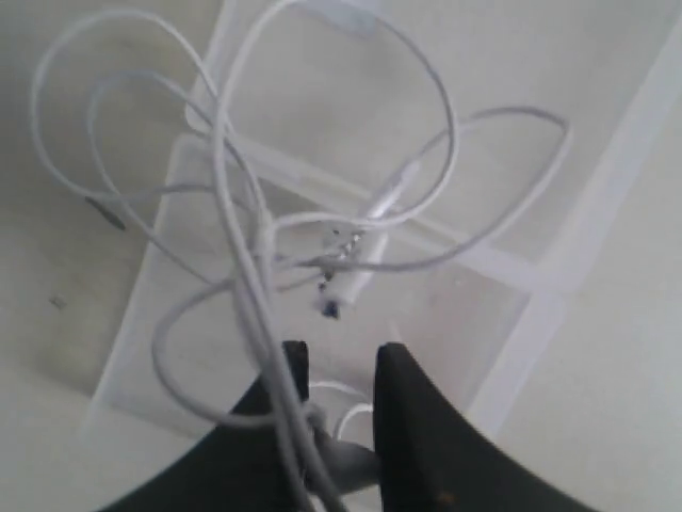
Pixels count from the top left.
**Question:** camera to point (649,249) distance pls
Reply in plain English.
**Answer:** Point (649,249) is at a depth of 155 millimetres.

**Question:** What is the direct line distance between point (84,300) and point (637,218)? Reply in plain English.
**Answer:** The direct distance between point (84,300) and point (637,218) works out to 166 millimetres.

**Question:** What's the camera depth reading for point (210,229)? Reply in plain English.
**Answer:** The distance from the camera to point (210,229) is 155 millimetres.

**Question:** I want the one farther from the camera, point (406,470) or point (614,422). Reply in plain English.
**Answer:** Depth comparison of point (406,470) and point (614,422): the farther is point (614,422).

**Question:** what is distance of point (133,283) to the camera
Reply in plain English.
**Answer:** The camera depth at point (133,283) is 160 millimetres.

